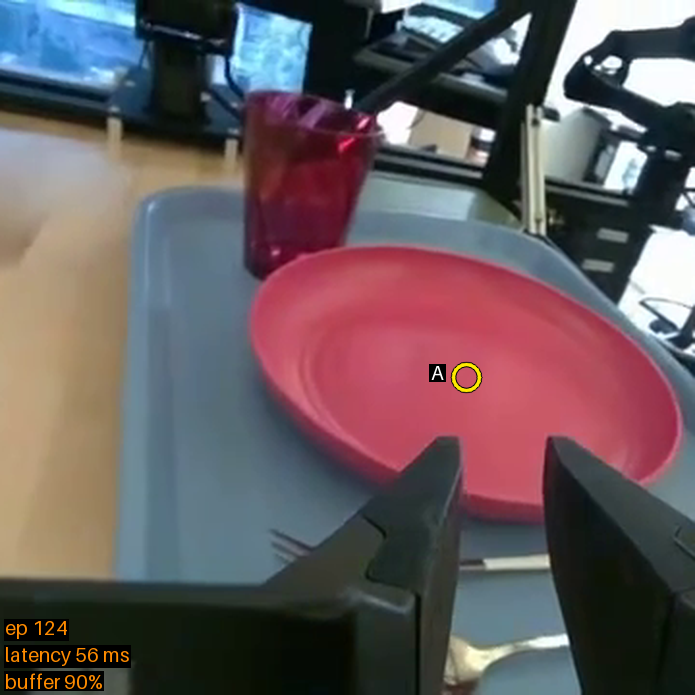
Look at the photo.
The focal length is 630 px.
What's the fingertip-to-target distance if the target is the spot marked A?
Around 0.272m
